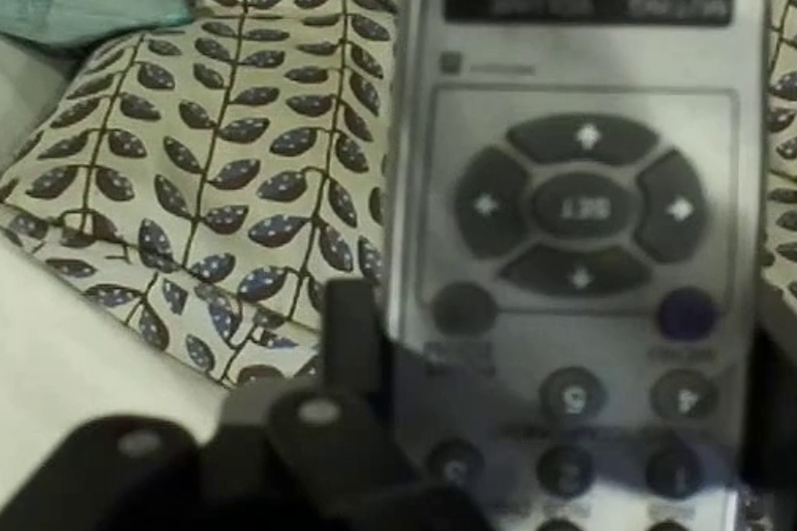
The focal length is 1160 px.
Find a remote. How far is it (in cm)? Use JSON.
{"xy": [587, 56], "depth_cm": 14.3}
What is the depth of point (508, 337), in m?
0.144
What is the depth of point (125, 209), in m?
0.423
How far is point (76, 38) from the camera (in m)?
0.506
